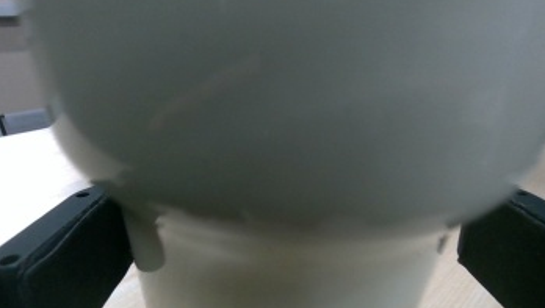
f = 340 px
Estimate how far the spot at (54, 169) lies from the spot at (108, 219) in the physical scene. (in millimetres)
It's about 317 mm.
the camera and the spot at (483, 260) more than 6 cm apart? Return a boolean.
true
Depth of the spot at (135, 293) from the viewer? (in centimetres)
Close to 20.3 cm.
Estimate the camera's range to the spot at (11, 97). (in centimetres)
Looks like 129.0 cm.
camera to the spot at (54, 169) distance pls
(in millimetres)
The depth is 339 mm.
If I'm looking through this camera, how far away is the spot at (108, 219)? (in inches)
The depth is 3.1 in.
